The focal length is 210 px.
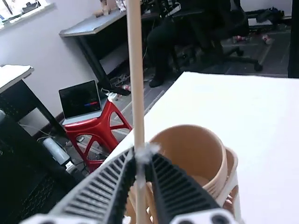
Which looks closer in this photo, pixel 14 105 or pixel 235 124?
pixel 235 124

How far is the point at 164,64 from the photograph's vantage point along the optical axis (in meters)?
1.976

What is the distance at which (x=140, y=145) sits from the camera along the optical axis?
12.4 cm

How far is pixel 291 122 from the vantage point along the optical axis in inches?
15.18

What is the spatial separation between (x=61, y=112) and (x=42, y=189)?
5.103 ft

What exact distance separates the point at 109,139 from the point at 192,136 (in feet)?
3.473

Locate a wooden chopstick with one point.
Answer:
(136, 70)

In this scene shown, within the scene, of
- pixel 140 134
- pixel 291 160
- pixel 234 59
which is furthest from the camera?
pixel 234 59

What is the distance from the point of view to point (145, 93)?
2.015 meters

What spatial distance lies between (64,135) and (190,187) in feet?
6.243

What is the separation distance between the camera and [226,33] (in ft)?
5.164

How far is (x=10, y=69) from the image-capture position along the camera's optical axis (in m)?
1.513

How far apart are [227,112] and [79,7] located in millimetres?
2062

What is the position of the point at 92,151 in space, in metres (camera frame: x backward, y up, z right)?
(-1.576, -0.295, -0.426)

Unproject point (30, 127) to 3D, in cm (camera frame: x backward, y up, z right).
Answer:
(-182.6, -13.1, -103.1)

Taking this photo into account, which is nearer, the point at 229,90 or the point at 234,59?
the point at 229,90

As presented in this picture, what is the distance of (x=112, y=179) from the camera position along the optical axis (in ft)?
0.326

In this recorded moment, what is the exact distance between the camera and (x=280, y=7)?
6.729 ft
